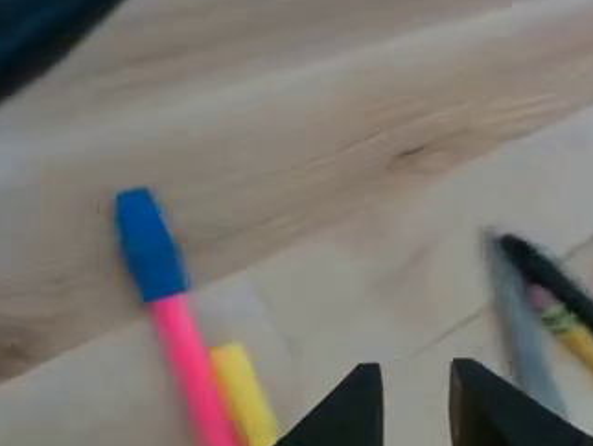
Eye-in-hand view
Question: in gripper frame, up/down to the yellow marker seen at 245,397?
Answer: down by 1.8 centimeters

Question: what's the forward distance to the yellow marker seen at 245,397 from the fingertips along the gripper's pointing direction
(A) 2.8 centimeters (B) 0.6 centimeters (C) 1.7 centimeters (D) 1.0 centimeters
Answer: (A) 2.8 centimeters

Question: For this image, determine the depth of the pink pen seen at 172,343.
(A) 3.4 centimeters (B) 6.8 centimeters (C) 13.6 centimeters
Answer: (C) 13.6 centimeters

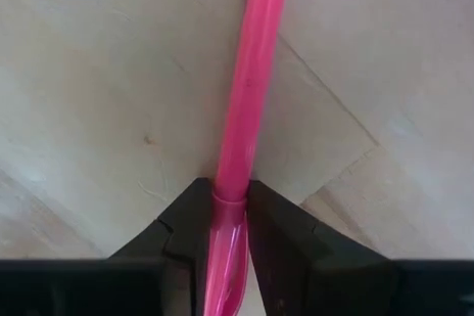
Question: in gripper frame, up/down to the pink pen seen at 250,81?
(A) up by 3.8 centimeters (B) down by 3.8 centimeters
Answer: (A) up by 3.8 centimeters

Question: For this image, determine the depth of the pink pen seen at 250,81.
(A) 19.8 centimeters (B) 13.2 centimeters (C) 8.8 centimeters (D) 5.9 centimeters
Answer: (C) 8.8 centimeters

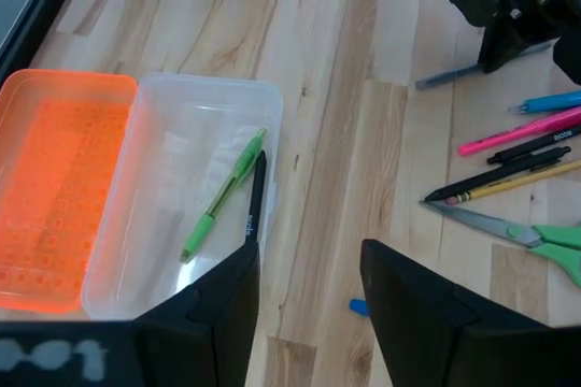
Question: For this image, determine the depth of the orange lid seen at 38,184.
(A) 16.2 centimeters (B) 32.5 centimeters
Answer: (B) 32.5 centimeters

